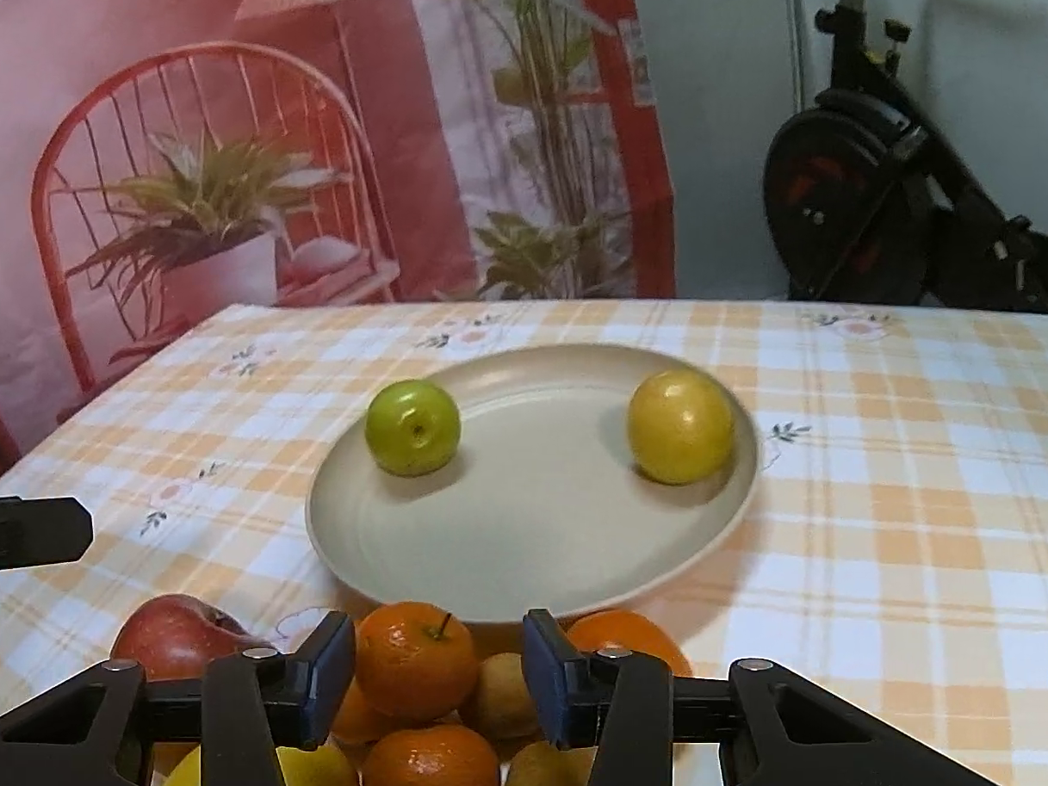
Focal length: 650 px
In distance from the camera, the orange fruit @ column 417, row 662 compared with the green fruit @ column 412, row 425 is closer.
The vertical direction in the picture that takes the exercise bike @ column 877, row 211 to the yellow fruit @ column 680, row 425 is down.
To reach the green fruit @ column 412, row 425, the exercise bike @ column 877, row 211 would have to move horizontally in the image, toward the left.
